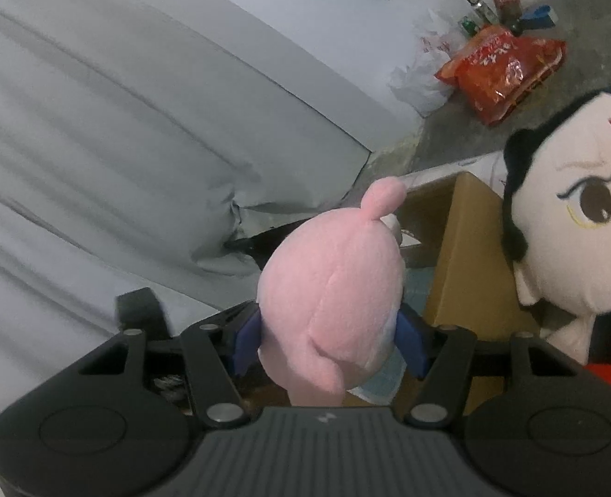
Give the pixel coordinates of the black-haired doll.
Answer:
(601, 232)

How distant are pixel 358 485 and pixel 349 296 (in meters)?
0.080

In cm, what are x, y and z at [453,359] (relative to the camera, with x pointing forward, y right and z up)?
(7.8, 3.7, -2.8)

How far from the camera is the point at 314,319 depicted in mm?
119

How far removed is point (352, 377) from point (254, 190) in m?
1.455

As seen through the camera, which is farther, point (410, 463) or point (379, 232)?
point (379, 232)

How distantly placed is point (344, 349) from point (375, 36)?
64.02 inches

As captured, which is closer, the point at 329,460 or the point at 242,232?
the point at 329,460

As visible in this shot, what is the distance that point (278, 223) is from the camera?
5.189ft

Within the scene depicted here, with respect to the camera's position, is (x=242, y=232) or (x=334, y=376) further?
(x=242, y=232)

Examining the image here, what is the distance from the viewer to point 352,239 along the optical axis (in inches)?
4.93

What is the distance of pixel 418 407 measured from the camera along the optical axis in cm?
6.0

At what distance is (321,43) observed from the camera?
4.348 feet

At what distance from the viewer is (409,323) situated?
11.5cm

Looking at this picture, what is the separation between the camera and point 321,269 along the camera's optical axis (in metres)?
0.122

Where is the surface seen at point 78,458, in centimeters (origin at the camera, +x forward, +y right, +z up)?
(4.1, -3.9, -3.5)

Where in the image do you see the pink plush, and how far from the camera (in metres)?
(331, 297), 0.119 metres

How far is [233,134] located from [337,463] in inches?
59.68

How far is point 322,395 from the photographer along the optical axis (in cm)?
11.4
